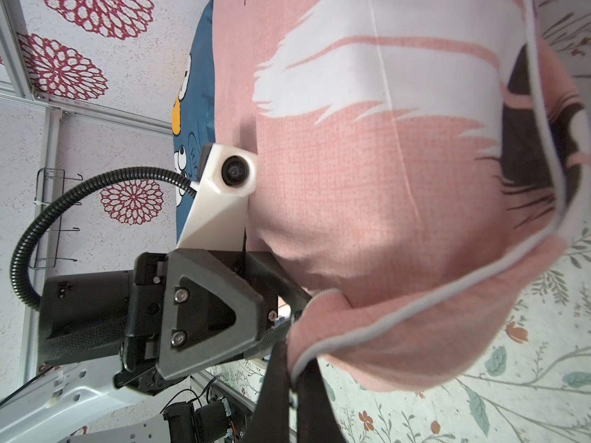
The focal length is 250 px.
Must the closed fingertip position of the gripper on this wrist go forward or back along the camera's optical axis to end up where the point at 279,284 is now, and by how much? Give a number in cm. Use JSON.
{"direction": "forward", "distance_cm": 4.8}

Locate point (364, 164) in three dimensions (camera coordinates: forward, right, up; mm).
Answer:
(98, 27, 21)

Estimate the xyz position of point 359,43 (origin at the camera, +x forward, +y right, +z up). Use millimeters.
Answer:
(99, 26, 67)

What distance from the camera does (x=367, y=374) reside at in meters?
0.092

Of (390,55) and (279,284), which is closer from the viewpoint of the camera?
(390,55)

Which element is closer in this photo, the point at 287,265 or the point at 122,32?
the point at 287,265

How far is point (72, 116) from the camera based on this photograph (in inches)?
28.91

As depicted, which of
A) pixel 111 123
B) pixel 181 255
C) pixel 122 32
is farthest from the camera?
pixel 111 123

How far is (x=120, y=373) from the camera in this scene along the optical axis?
229mm

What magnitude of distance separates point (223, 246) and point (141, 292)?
5.5 centimetres

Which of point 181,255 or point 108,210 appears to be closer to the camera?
point 181,255

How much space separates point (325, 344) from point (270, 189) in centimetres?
9.9

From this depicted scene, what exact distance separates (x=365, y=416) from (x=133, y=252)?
771mm

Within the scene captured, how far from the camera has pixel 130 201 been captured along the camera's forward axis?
78.9cm

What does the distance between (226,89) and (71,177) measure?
0.742 metres

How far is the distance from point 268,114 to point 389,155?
9.4 centimetres

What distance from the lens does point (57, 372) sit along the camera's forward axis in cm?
23.0

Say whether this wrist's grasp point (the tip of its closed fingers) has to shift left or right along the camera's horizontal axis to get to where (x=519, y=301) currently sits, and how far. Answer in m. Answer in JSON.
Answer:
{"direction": "right", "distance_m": 0.160}

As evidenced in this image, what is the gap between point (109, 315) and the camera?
0.185 metres

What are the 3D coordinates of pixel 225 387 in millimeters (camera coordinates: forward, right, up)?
(572, -161, -355)

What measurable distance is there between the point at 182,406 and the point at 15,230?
1.969ft

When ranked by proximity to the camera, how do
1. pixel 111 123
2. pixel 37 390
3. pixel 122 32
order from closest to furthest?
pixel 37 390, pixel 122 32, pixel 111 123

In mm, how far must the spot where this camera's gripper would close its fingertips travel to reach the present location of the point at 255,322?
21

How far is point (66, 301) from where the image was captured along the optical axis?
0.173m

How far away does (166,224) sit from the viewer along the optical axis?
839 mm

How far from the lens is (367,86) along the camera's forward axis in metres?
0.097

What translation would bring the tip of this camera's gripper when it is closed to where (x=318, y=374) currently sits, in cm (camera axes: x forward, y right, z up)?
(-1.8, 0.7, 0.5)
